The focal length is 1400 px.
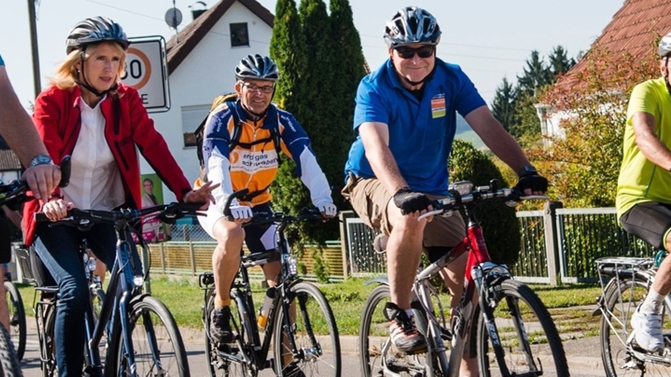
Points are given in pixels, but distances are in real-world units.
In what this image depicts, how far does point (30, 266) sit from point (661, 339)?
10.2ft

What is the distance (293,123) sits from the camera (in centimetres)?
845

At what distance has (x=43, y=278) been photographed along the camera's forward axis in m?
6.71

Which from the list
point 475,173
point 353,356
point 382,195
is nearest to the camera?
point 382,195

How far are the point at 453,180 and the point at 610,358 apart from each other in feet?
28.1

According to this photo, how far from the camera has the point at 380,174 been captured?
6288mm

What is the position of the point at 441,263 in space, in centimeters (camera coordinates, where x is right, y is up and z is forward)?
(48, -34, 641)

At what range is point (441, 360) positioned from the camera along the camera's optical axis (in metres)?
6.24

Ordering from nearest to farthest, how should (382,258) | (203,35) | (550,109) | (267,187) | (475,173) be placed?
(267,187) → (475,173) → (382,258) → (550,109) → (203,35)

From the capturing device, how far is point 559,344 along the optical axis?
5465mm

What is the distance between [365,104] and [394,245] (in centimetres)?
70

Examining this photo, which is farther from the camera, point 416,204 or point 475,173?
point 475,173

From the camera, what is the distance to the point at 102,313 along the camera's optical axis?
6028 millimetres

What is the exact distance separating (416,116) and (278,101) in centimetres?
2996

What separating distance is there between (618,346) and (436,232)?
1.26 metres

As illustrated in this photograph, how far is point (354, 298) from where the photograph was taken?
56.4 ft

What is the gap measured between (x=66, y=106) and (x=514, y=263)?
11813mm

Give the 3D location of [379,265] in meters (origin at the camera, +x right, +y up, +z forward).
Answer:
(0.70, -1.23, 22.34)

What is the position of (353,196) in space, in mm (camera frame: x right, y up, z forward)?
(93, -42, 7256)

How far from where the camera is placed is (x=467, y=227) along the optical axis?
6072 mm

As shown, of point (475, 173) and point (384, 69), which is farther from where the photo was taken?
point (475, 173)

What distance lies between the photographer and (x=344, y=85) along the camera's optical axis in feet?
124

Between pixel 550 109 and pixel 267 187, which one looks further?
pixel 550 109
